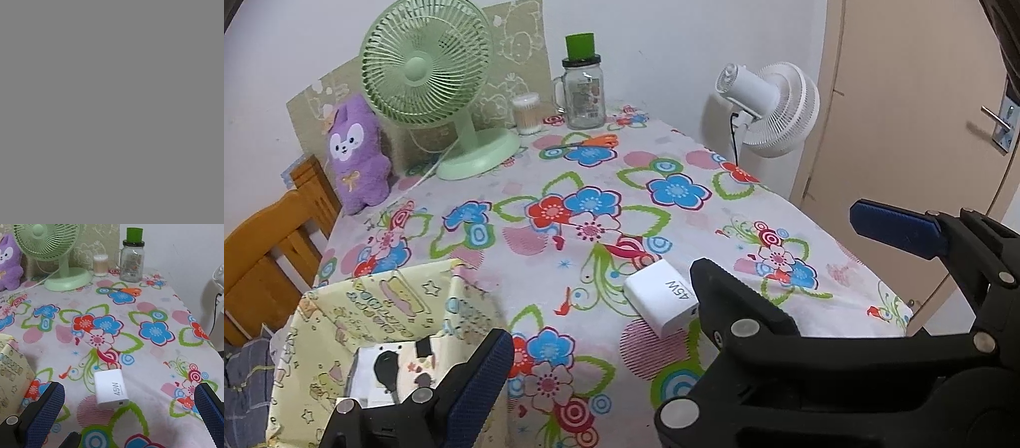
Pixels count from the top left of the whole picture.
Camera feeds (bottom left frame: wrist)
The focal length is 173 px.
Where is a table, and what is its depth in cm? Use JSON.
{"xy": [158, 358], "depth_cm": 32.6}
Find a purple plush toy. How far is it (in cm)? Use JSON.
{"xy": [7, 262], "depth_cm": 46.0}
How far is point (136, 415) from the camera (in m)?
0.239
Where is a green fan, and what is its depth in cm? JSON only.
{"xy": [49, 237], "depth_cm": 35.5}
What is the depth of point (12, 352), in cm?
20.3
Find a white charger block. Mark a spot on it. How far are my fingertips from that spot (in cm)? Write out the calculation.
Where the fingertips would meet: at (130, 384), depth ≈ 12.9 cm
White charger block: at (110, 388), depth ≈ 24.2 cm
Ahead = object depth - fingertip depth = 24.2 - 12.9 = 11.3 cm
Right of the fingertips ≈ -2.8 cm
Down from the fingertips ≈ 3.8 cm
Total distance = sqrt(ahead^2 + right^2 + down^2) = sqrt(11.3^2 + (-2.8)^2 + 3.8^2) = 12.2 cm
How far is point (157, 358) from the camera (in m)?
0.323
